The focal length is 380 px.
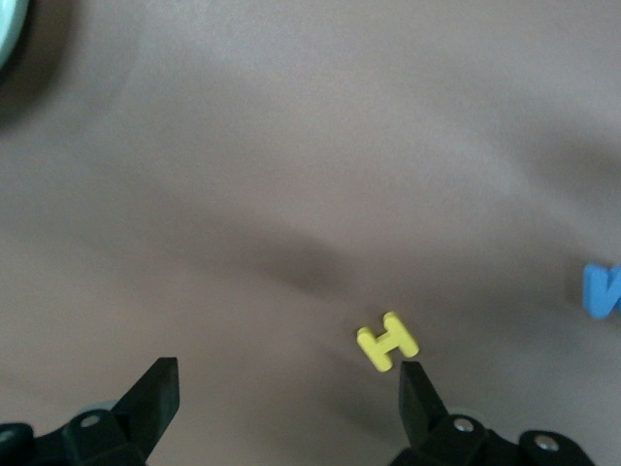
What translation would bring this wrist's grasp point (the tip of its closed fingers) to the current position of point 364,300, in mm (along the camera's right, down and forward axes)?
(43, -21, 80)

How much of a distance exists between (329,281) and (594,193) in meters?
0.16

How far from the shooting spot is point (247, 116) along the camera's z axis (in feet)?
0.72

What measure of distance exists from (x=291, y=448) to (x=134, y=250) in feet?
0.60

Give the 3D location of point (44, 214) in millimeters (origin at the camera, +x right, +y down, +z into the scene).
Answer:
(-178, -15, 246)

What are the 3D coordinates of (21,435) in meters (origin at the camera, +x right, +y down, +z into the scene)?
(-0.076, 0.051, 0.097)

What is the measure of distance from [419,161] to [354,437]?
0.20 m

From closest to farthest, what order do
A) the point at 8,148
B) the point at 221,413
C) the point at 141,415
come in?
the point at 141,415 → the point at 8,148 → the point at 221,413

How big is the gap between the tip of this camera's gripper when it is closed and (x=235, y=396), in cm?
12.9

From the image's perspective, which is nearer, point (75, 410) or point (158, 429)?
point (158, 429)

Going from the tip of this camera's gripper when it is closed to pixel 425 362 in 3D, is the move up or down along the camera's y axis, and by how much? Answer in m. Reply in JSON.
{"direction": "down", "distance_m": 0.022}

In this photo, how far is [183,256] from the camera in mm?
246

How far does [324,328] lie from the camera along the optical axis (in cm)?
25.2

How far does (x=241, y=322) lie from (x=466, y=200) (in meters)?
0.16

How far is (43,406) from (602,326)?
40.3 centimetres

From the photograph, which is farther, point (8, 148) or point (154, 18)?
point (8, 148)

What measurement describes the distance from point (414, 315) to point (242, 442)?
163mm

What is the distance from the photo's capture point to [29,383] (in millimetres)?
284

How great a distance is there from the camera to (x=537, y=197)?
21.9 cm

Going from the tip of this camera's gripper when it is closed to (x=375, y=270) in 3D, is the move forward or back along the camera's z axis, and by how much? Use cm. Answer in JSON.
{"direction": "forward", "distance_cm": 7.4}

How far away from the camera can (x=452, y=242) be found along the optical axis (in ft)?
0.76

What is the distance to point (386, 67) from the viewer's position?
20.7 cm

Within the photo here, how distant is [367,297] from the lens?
244mm

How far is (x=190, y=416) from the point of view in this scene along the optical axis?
0.28 metres

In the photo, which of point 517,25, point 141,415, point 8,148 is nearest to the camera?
point 141,415

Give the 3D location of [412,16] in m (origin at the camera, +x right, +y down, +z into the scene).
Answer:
(0.053, -0.118, 0.199)

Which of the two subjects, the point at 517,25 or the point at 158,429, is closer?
the point at 158,429
